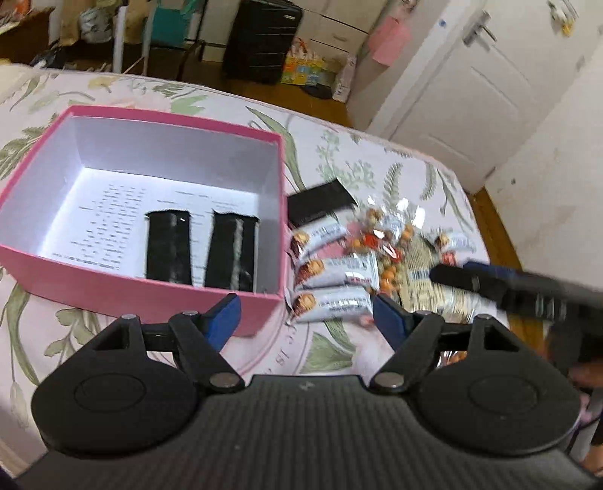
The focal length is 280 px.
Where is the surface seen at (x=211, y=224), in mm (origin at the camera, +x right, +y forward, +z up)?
(-115, 336, 10)

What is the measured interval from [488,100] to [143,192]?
5.415ft

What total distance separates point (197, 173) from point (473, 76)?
4.779 ft

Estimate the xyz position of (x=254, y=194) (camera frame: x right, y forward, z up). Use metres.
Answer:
(-0.069, 0.388, 0.054)

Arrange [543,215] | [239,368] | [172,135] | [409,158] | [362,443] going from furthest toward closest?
1. [543,215]
2. [409,158]
3. [172,135]
4. [239,368]
5. [362,443]

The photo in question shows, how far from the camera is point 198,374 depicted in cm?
6.4

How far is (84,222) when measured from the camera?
26.9 centimetres

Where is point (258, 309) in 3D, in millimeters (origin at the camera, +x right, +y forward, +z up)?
(-35, 208, -58)

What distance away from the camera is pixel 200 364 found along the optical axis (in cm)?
6.8

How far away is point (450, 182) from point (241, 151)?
0.58 metres

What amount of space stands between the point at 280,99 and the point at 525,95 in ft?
4.81

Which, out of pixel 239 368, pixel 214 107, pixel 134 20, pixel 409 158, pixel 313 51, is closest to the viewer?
pixel 239 368

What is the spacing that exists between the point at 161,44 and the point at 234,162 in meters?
1.36

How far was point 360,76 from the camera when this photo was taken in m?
1.58

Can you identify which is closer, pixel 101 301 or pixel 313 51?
pixel 101 301

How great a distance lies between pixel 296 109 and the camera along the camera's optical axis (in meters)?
1.50

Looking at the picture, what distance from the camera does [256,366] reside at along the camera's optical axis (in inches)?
10.21

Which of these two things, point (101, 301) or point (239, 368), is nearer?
point (101, 301)

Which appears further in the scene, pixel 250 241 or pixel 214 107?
pixel 214 107

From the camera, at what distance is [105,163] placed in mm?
310

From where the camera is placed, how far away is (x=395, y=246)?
387mm

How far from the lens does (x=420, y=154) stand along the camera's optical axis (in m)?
0.70

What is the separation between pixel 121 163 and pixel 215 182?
0.14 metres
